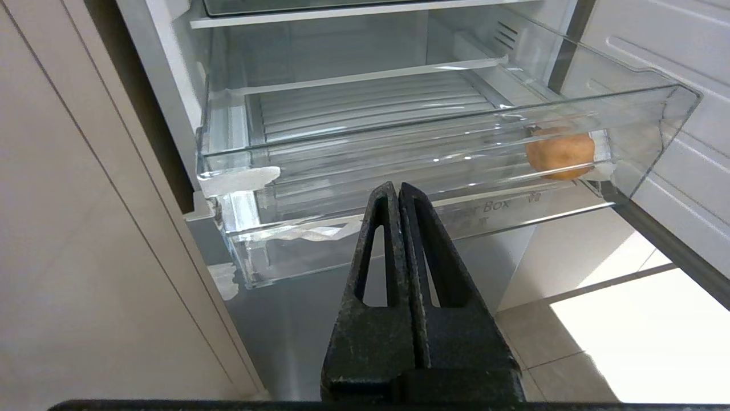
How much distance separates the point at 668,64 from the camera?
0.33 m

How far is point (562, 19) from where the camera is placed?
44.5cm

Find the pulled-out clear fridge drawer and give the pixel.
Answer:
(353, 165)

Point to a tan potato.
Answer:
(559,153)
